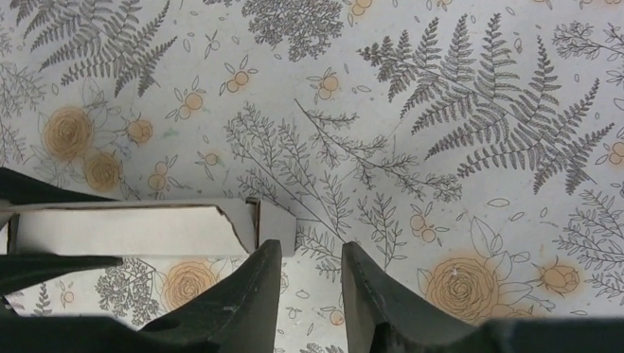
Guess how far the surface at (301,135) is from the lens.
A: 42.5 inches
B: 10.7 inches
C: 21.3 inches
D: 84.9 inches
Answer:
B
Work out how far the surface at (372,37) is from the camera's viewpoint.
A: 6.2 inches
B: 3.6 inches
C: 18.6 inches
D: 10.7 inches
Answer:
D
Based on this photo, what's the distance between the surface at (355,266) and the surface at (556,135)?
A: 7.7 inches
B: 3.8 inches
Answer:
A
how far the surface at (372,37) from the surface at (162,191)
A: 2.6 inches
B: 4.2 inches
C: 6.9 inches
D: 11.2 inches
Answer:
C
